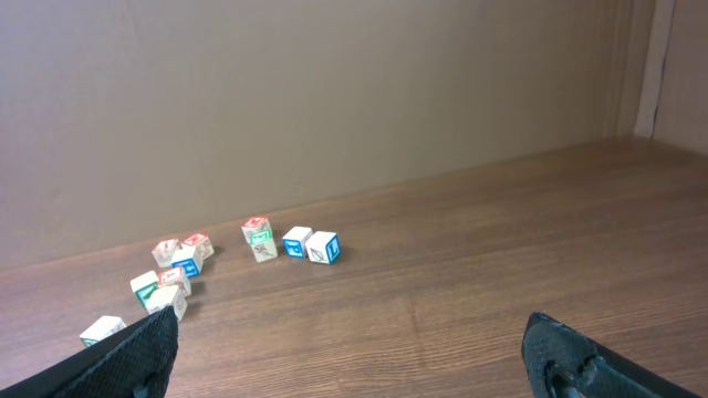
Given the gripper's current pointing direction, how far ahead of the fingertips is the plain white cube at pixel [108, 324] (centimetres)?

22.0 cm

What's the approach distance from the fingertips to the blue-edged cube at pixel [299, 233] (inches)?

13.8 in

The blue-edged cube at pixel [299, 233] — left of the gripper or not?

yes

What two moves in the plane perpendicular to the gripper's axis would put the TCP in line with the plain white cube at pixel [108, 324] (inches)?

left: 10.4 in, then down: 8.4 in

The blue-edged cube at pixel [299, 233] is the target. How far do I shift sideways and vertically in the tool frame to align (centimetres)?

left: 7.2 cm, then down: 17.6 cm

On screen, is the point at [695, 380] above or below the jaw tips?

below

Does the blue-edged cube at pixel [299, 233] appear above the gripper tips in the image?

yes

